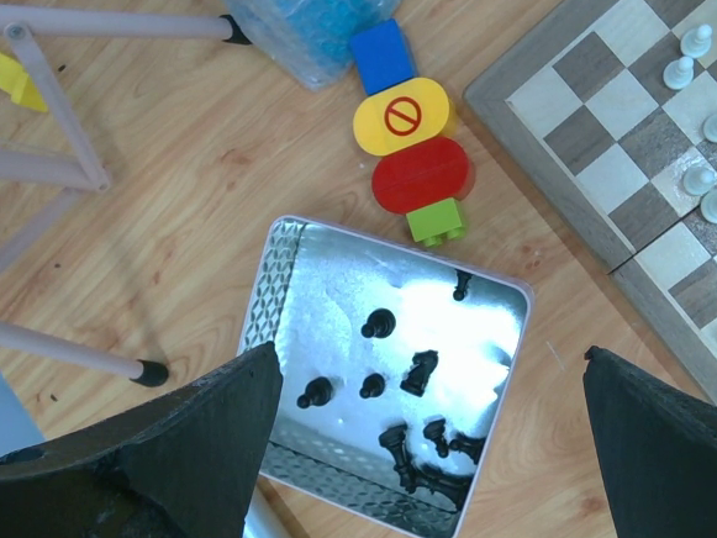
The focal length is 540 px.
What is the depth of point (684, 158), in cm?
30.5
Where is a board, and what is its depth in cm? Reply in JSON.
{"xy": [574, 104], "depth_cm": 31.6}
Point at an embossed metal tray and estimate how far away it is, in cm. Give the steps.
Position in the image: (333, 274)
Edges: (241, 341), (495, 418)
Span in pixels = √((495 − 241)² + (418 − 341)²) = 265 px
True span ≈ 17.9 cm
Distance = focal length × true span ÷ span in pixels = 540 × 17.9 ÷ 265 = 36.5 cm
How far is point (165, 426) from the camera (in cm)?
8.8
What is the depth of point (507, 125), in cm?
32.5
